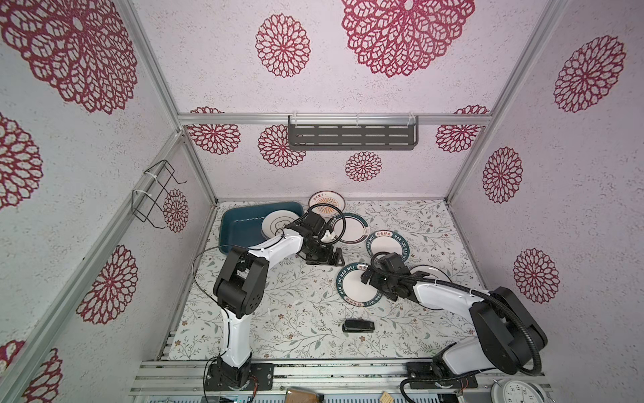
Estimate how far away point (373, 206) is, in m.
1.228
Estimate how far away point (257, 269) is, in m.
0.523
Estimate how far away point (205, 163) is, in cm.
111.7
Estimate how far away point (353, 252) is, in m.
1.052
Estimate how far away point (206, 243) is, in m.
1.088
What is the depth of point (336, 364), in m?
0.786
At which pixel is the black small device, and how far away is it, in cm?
(349, 325), 81.8 cm
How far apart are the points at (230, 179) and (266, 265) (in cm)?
78.5
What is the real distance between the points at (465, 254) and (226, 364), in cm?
96.3
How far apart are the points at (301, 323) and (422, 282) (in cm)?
44.2
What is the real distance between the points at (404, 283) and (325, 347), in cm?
34.8
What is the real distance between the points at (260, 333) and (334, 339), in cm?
25.2
